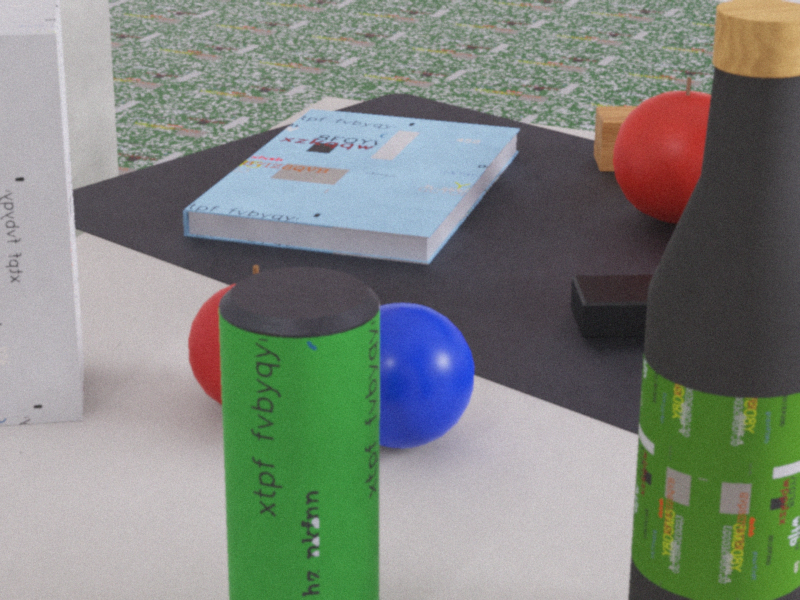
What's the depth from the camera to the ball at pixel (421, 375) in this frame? 732 mm
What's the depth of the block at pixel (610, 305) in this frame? 869 mm
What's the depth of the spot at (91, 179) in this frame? 1360 mm
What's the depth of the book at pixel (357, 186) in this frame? 1039 mm
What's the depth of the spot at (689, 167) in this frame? 986 mm
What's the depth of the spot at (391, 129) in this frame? 1145 mm
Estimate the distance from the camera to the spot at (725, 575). 575 mm
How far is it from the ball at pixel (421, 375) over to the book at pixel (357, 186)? 325 mm
